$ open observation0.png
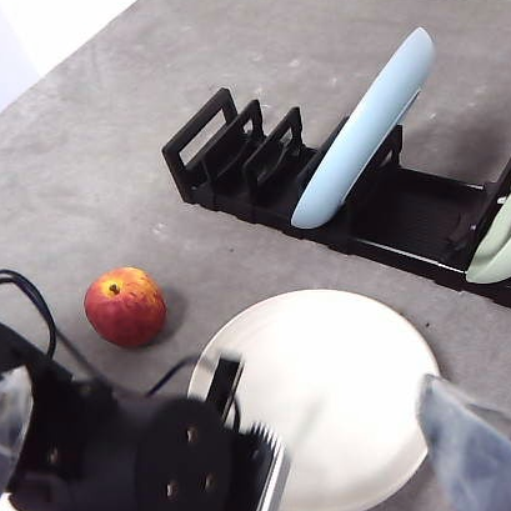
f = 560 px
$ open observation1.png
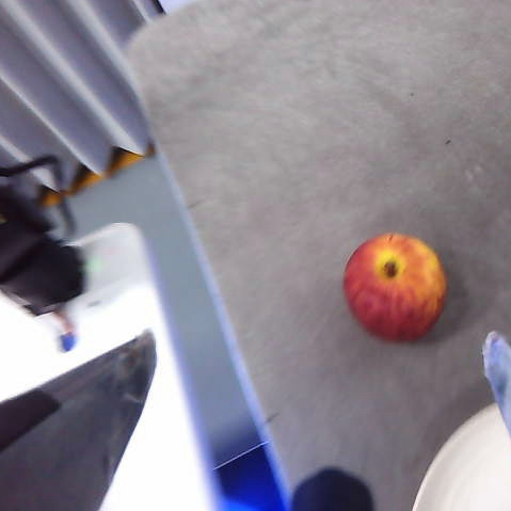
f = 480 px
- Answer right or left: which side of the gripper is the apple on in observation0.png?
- Left.
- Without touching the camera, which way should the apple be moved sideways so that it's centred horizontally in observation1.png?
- Left.
